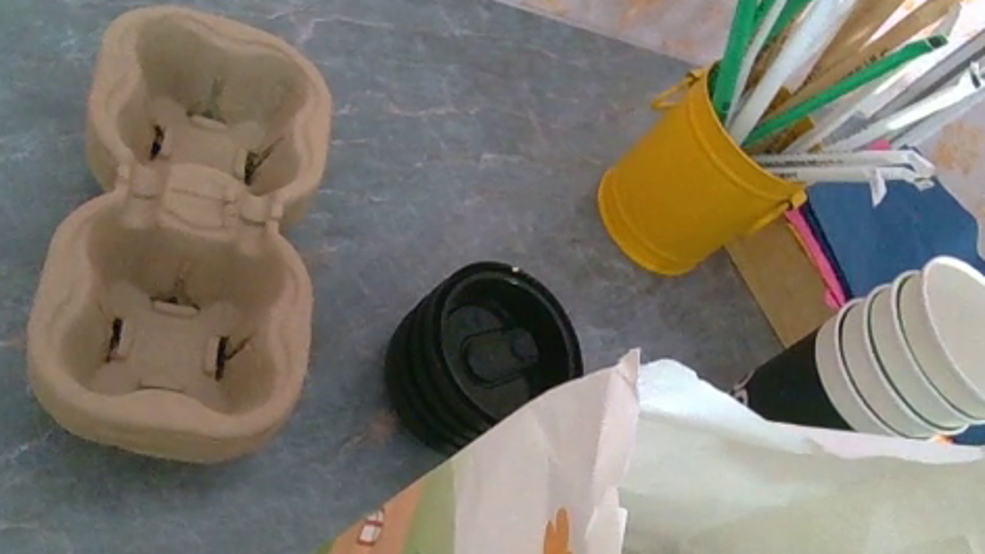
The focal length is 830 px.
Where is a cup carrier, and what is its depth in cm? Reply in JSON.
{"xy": [180, 233], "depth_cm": 34.5}
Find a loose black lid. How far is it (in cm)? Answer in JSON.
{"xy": [482, 354], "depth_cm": 41.1}
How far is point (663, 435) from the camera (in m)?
0.18
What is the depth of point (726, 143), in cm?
47.5
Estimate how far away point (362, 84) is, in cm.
52.0
